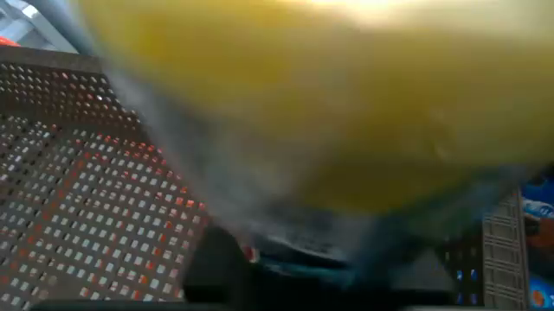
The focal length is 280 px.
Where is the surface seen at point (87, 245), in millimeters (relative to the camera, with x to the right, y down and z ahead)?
(-162, 75, 240)

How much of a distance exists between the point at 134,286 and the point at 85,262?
51 millimetres

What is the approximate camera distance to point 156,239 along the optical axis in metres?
0.234

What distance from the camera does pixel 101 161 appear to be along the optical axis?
276 mm

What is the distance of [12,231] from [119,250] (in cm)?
11.1

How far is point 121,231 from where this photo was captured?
241mm

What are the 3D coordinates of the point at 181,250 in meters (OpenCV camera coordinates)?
(-0.077, 0.073, 0.227)

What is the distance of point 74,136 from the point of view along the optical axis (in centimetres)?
29.5

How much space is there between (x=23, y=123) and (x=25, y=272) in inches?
6.64

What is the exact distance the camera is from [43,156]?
288mm

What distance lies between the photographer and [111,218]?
24.9 centimetres

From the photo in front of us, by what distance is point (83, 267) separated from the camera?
0.231 meters

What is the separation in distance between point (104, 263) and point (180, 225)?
0.069 m

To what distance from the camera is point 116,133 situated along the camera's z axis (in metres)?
0.285

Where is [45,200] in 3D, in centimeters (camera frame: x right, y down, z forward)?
(-22.1, 4.0, 26.7)

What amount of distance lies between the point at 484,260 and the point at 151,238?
230 millimetres

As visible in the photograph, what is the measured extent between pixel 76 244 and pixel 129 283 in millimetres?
63

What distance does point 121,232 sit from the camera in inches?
9.48
